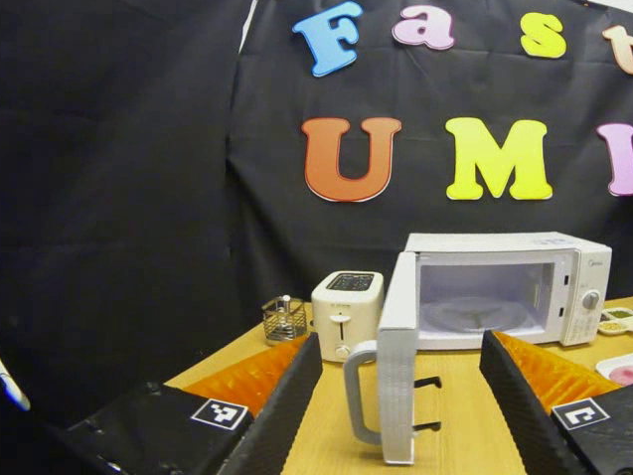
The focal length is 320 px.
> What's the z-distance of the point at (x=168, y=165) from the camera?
The distance from the camera to the point at (x=168, y=165) is 0.834 m.
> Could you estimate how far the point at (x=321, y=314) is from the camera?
The distance from the camera to the point at (x=321, y=314) is 0.534 m.
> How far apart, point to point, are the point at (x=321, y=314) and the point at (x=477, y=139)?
The actual distance between the point at (x=321, y=314) and the point at (x=477, y=139) is close to 0.729 m.
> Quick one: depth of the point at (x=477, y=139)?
The point at (x=477, y=139) lies at roughly 0.815 m from the camera.
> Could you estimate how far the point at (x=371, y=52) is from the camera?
Relative to the camera, the point at (x=371, y=52) sits at a depth of 0.862 m.
